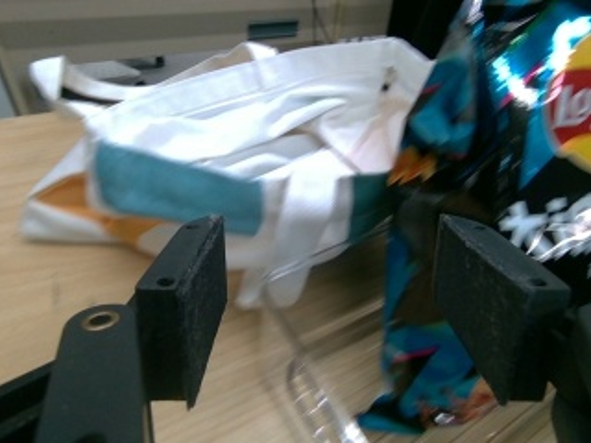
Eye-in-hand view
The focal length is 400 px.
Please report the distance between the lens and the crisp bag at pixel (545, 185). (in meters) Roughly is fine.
0.15 m.

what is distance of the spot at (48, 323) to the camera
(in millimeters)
246 mm.

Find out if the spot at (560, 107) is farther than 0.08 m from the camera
Yes.

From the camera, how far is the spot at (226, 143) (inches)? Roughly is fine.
14 in.

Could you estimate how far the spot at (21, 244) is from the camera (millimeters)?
294 mm.

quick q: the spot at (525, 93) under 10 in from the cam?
Yes.

